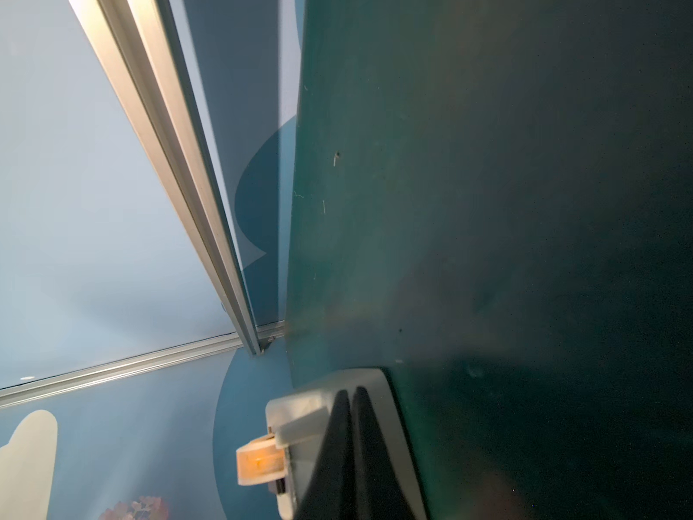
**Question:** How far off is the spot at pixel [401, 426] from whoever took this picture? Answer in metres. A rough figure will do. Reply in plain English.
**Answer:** Relative to the camera, the spot at pixel [401, 426] sits at a depth of 0.11 m.

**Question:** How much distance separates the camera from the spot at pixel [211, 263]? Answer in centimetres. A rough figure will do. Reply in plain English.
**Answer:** The depth of the spot at pixel [211, 263] is 31 cm.

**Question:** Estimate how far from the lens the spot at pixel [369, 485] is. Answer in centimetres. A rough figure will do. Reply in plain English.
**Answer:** Along the camera's viewing axis, the spot at pixel [369, 485] is 6 cm out.

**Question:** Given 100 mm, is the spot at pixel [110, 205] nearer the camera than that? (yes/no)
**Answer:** No.

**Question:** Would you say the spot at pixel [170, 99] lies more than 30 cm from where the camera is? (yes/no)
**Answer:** No.

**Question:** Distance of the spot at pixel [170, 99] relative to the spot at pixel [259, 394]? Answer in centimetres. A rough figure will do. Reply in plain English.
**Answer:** As the crow flies, the spot at pixel [259, 394] to the spot at pixel [170, 99] is 71 cm.

